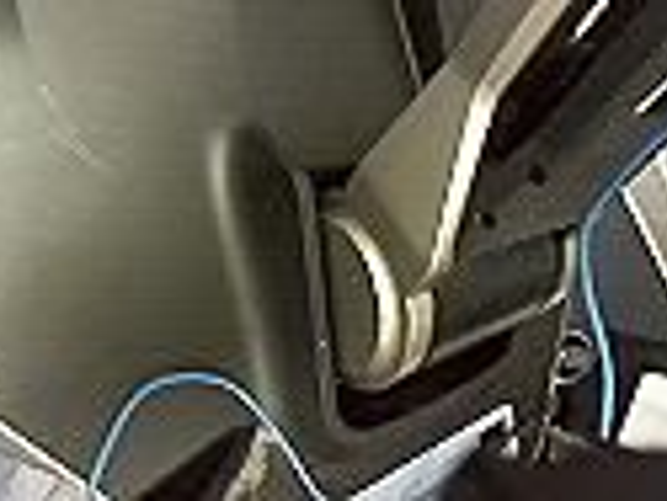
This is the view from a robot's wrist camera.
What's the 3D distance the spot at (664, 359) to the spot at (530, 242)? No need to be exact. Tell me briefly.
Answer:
I get 808 mm.
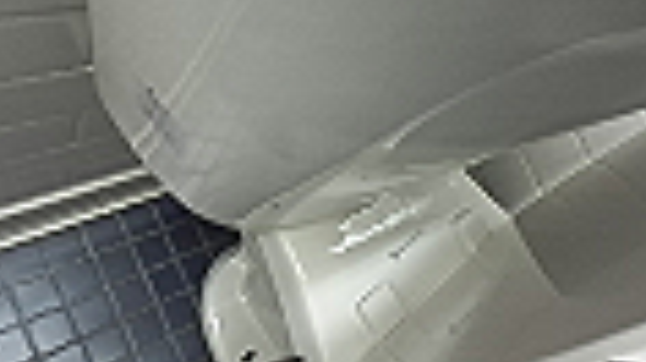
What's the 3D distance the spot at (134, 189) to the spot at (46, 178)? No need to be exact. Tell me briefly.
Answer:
I get 153 mm.
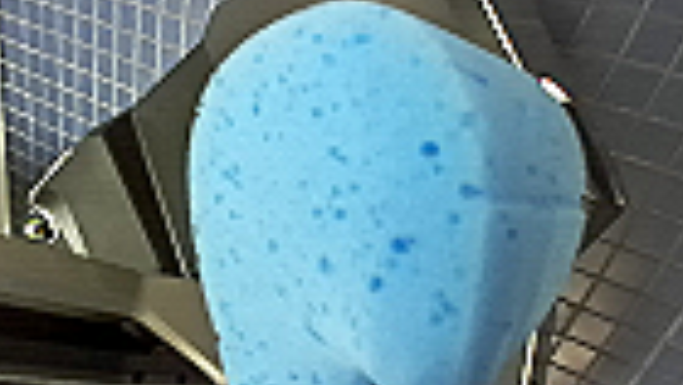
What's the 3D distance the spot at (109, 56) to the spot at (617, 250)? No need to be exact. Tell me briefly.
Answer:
I get 921 mm.
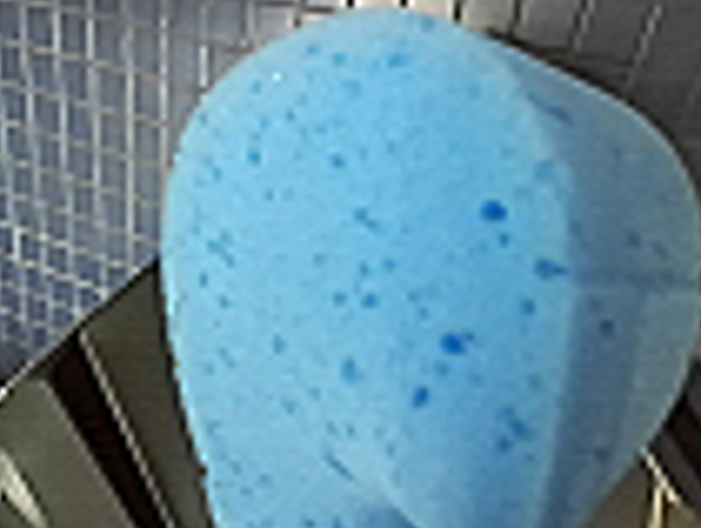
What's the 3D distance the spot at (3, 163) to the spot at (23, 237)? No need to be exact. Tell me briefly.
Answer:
I get 108 mm.
